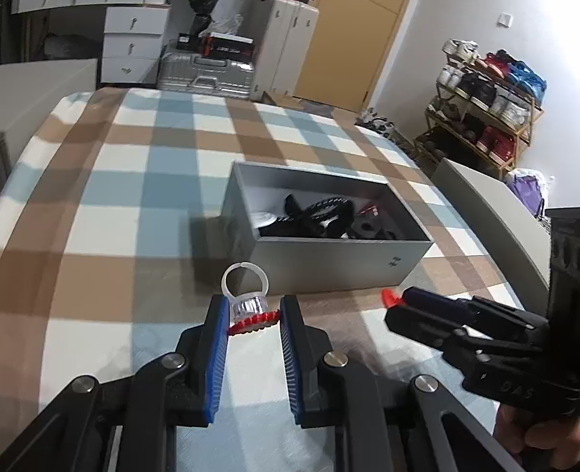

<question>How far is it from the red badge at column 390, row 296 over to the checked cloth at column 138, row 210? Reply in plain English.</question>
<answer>Roughly 22.9 centimeters.</answer>
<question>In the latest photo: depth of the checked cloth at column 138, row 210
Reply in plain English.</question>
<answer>It's 25.5 centimeters away.</answer>
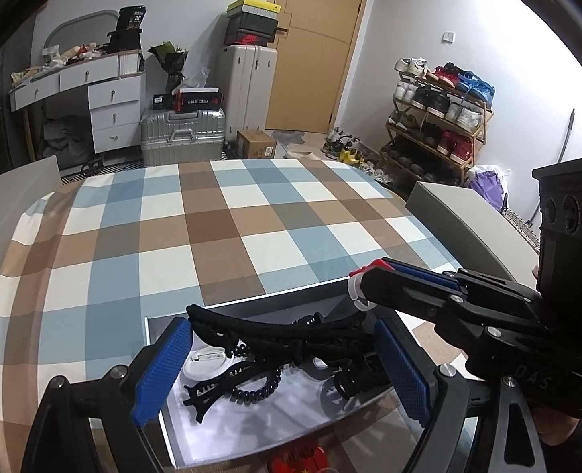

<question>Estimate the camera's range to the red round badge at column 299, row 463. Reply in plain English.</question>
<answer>Roughly 12.0 centimeters from the viewpoint.</answer>
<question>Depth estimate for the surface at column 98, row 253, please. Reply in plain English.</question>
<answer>Around 23.0 centimeters.</answer>
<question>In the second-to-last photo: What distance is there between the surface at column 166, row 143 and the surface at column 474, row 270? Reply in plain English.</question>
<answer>About 47.6 centimeters apart.</answer>
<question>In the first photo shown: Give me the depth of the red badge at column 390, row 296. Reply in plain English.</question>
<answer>It's roughly 19.3 centimeters from the lens.</answer>
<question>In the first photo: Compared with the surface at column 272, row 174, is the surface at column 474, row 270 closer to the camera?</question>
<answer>No.</answer>
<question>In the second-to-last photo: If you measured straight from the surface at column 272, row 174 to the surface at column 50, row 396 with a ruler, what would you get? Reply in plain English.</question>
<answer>That's roughly 25.2 centimeters.</answer>
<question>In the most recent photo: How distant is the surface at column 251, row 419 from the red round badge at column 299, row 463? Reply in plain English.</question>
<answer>Around 5.0 centimeters.</answer>
